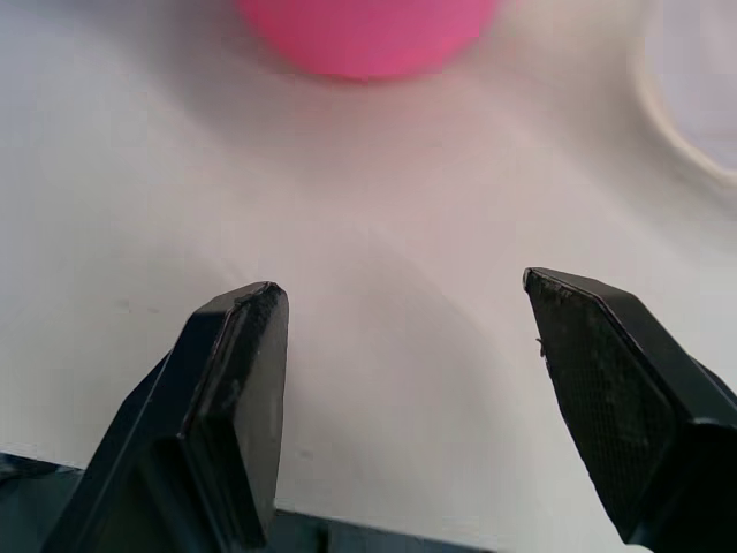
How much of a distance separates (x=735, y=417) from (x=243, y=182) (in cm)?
13.1

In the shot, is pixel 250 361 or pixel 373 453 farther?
pixel 373 453

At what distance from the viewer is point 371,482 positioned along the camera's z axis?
113 mm

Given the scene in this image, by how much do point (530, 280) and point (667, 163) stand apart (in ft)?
0.295

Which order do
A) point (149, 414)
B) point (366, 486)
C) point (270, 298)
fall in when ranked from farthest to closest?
point (366, 486), point (270, 298), point (149, 414)

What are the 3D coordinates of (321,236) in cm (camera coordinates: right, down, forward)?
(-1.4, -1.1, 14.1)

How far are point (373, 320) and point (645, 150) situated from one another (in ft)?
0.356

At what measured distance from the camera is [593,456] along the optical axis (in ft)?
0.236

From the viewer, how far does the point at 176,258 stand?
0.446 feet

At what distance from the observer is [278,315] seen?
87 millimetres

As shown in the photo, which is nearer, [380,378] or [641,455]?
[641,455]

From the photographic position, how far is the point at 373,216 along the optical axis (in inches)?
5.63

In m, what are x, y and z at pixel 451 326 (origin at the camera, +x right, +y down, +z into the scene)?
(0.025, 0.016, 0.131)

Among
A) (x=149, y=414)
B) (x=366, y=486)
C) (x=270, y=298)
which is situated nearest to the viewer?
(x=149, y=414)

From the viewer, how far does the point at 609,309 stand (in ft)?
0.228

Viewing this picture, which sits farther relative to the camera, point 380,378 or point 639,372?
point 380,378

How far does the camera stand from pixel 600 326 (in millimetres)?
70

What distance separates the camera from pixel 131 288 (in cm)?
13.1

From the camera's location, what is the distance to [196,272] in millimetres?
135

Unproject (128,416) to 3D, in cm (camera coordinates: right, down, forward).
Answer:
(-3.2, 2.0, 6.2)

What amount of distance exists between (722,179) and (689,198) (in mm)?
14

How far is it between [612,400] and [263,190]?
4.43 inches

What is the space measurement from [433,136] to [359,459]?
101mm
